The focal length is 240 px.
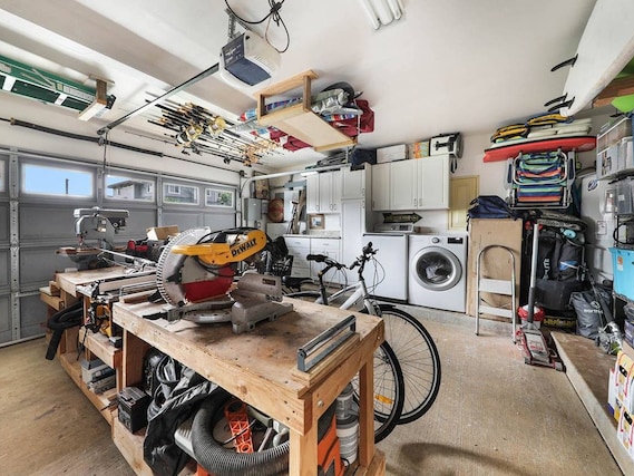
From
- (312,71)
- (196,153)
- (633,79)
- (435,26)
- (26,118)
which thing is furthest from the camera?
(196,153)

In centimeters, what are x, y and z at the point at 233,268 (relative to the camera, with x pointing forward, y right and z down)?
(122, -43, 15)

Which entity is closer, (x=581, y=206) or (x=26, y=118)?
(x=26, y=118)

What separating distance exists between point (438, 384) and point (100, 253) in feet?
10.0

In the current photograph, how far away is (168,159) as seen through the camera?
400 cm

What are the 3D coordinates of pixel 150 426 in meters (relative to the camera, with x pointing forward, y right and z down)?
(1.02, -0.71, 0.81)

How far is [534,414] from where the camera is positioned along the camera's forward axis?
1689mm

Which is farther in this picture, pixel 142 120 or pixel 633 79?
pixel 142 120

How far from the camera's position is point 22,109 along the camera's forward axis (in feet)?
8.53

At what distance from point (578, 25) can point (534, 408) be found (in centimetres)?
260

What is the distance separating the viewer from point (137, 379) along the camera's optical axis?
1421mm

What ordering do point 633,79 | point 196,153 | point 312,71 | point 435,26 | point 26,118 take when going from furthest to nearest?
point 196,153 > point 26,118 > point 312,71 > point 435,26 > point 633,79

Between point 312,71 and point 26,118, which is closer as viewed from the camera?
point 312,71

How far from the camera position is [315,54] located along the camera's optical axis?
1892 millimetres

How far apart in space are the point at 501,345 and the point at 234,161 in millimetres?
5203

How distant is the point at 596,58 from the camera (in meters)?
1.27

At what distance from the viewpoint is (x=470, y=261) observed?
326 cm

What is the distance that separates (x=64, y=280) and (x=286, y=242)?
3.51 metres

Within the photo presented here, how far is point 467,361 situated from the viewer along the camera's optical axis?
235 centimetres

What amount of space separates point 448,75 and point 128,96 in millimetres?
3240

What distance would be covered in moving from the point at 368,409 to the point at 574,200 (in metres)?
3.79

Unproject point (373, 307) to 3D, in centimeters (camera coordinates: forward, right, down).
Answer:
(175, 40, 50)

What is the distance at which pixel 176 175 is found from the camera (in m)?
4.11
